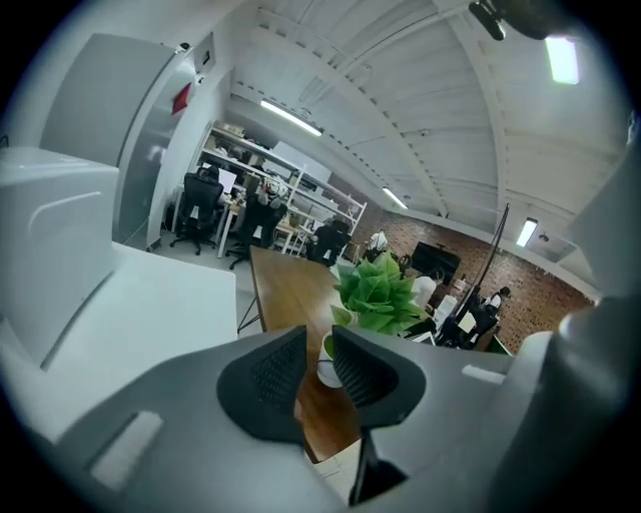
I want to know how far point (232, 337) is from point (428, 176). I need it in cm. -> 397.9 cm
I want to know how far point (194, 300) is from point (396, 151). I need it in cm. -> 361.0 cm
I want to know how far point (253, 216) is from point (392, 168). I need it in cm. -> 344.0 cm
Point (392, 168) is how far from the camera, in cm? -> 327.0 cm
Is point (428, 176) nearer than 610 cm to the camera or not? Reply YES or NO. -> YES
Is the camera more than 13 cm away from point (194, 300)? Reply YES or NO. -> YES
